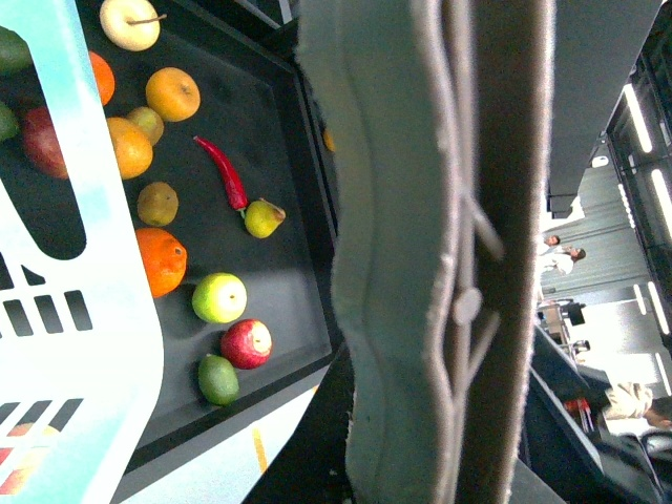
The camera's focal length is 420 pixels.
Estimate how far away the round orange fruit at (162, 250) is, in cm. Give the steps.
Real size ≈ 8.3 cm
Opposite edges: (156, 228), (173, 289)
Size in pixels = √((173 - 156)² + (289 - 228)²) = 63 px
Distance from the camera = focal length · real size / size in pixels = 420 · 8.3 / 63 = 55.3 cm
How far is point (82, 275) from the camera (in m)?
0.219
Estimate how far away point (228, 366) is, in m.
0.622
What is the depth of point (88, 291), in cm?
22.0
